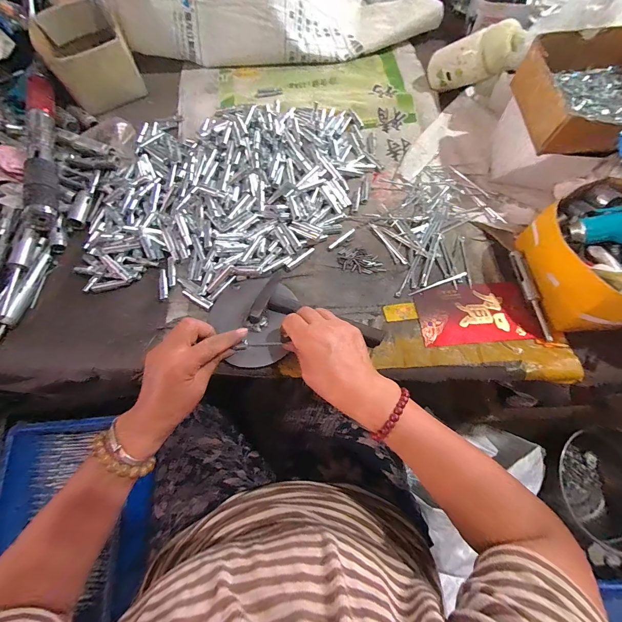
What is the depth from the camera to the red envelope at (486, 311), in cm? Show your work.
Opposite edges: (419, 325), (535, 315)
Real size across the view ~ 15.9 cm
Apparent size = sqrt((535 - 419)**2 + (325 - 315)**2) = 116 px
Focal length ~ 320 px
Distance = focal length * real size / apparent size = 320 * 15.9 / 116 = 43.9 cm
